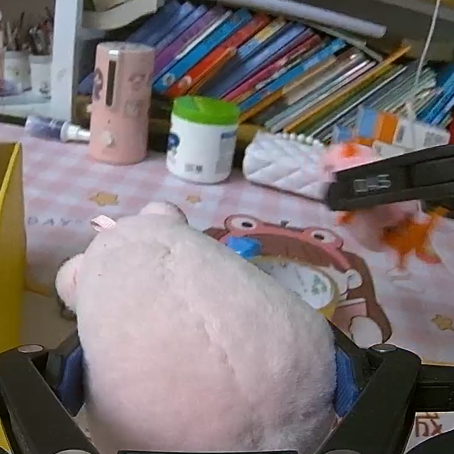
Q1. Which of the chick or the pink cylinder at (x=122, y=104) leaves more empty space between itself and the bottom of the image?
A1. the pink cylinder

Q2. Quick one: tapping the chick to move it nearer the pink cylinder at (x=122, y=104). left or right side, as seen in the image?
A2. right

Q3. If a laser pointer held at the green-lidded white jar put its dot on the chick, in which direction across the image was it shining, left or right?
A3. right

Q4. If you crop this photo a little at a time from the top edge, which of the chick or the green-lidded white jar gets cut off first?
A4. the green-lidded white jar

Q5. To bring the white quilted purse into the middle of the view after focusing on the pink cylinder at (x=122, y=104), should I tell the operator to pan right or left?
A5. right

Q6. Would the pink cylinder at (x=122, y=104) need a longer hook than the chick to pull it in to the camera?
A6. yes

